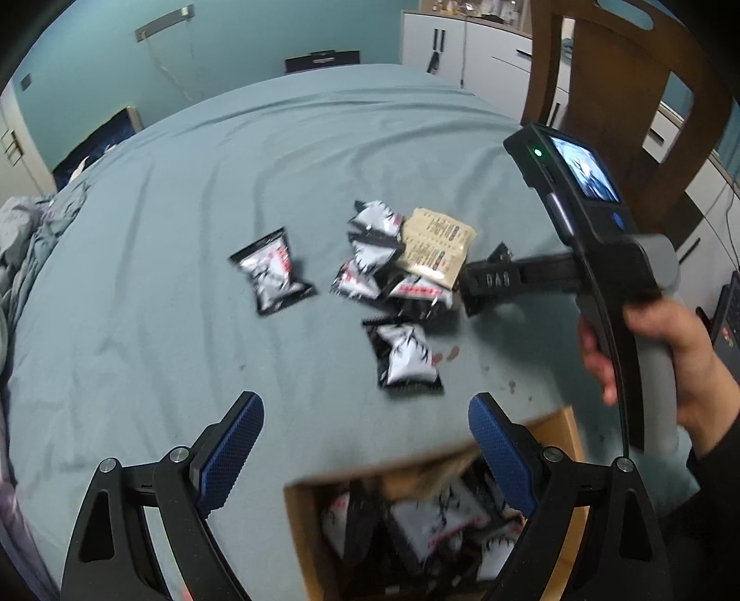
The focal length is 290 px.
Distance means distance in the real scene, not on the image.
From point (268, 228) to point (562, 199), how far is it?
10.99 inches

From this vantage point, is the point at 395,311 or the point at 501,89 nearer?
the point at 395,311

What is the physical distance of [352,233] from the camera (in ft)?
0.840

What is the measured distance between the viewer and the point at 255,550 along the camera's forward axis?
15.3 centimetres

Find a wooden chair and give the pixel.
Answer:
(615, 93)

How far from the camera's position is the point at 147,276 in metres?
0.264

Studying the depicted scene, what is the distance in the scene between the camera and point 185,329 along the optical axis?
0.235 metres

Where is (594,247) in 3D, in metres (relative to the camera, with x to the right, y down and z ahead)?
(0.109, -0.033, 0.102)

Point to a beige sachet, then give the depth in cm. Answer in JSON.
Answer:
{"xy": [437, 250], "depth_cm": 26.6}

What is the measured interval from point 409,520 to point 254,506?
119 millimetres

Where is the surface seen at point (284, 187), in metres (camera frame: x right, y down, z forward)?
(-0.105, -0.165, 0.329)

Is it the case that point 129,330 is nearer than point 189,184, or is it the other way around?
point 129,330

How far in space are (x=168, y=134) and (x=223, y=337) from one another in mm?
628

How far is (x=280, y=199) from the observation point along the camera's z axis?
31.8 centimetres

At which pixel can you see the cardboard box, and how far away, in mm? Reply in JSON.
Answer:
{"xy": [301, 504], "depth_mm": 121}

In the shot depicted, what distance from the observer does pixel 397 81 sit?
1.816 feet

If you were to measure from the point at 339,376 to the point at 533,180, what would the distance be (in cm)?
19.5

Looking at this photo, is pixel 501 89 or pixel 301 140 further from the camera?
pixel 501 89

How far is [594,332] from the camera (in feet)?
0.448

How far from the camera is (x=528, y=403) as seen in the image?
0.698 ft
